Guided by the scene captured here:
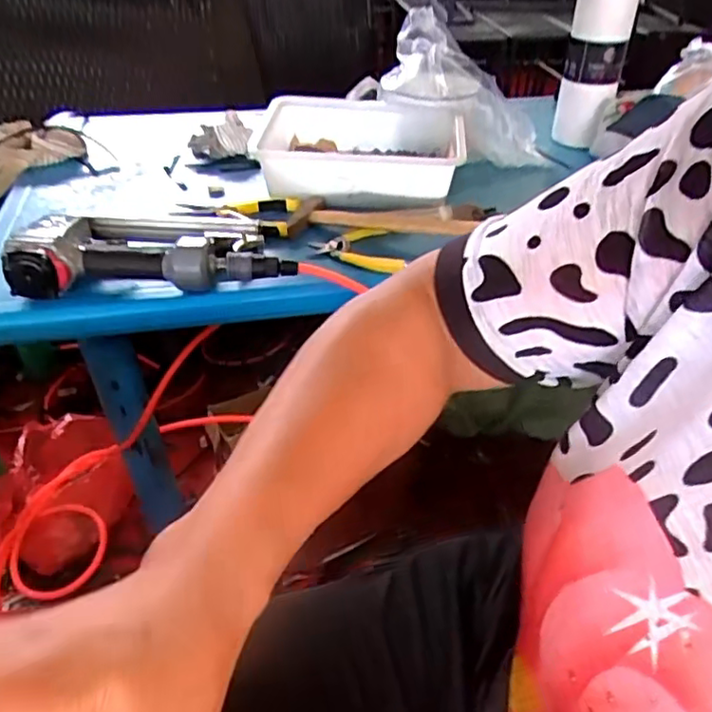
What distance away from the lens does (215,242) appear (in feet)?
2.301

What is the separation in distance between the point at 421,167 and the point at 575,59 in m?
0.361

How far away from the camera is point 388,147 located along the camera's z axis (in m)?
0.934

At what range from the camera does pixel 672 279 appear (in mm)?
239

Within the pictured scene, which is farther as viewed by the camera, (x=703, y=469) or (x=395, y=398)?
(x=395, y=398)

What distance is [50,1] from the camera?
57.23 inches

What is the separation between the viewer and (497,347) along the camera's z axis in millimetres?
301

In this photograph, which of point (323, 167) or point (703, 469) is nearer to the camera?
point (703, 469)

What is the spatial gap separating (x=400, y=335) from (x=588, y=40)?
821mm

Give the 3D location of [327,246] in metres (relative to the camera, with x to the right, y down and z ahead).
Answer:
(-0.033, -0.129, 0.740)

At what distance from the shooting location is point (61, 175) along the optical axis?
874 millimetres

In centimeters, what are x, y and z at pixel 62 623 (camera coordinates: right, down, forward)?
(-8.0, 7.2, 17.0)

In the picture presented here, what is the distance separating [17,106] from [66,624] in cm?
147.8

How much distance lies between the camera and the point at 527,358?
300 mm

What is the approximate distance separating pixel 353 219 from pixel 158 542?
0.595 metres

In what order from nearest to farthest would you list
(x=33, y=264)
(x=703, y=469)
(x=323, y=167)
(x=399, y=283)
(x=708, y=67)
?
(x=703, y=469), (x=399, y=283), (x=33, y=264), (x=323, y=167), (x=708, y=67)

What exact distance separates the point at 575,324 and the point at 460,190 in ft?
2.101

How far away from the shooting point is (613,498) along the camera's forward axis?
0.244m

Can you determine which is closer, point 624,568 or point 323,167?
point 624,568

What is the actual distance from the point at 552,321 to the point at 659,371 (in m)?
0.049

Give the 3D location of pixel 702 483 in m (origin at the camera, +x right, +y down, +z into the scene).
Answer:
(0.116, 0.043, 0.211)

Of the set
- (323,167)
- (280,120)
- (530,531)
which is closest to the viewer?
(530,531)

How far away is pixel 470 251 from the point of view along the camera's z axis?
304 millimetres
